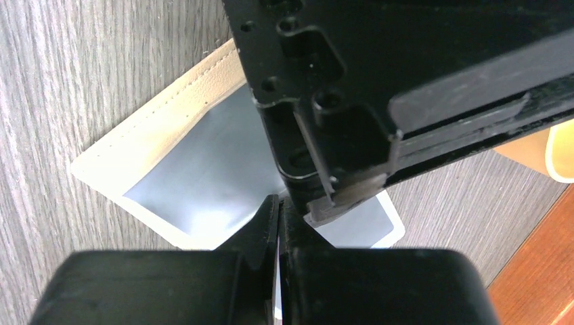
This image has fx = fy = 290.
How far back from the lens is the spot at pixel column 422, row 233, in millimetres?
roughly 205 millimetres

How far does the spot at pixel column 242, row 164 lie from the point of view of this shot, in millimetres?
roughly 136 millimetres

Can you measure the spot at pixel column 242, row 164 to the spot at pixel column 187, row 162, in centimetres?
roughly 2.4 centimetres

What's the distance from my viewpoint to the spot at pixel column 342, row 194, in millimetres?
roughly 48 millimetres

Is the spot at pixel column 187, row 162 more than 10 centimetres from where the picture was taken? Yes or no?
yes

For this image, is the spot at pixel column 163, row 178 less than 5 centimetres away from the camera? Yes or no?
no

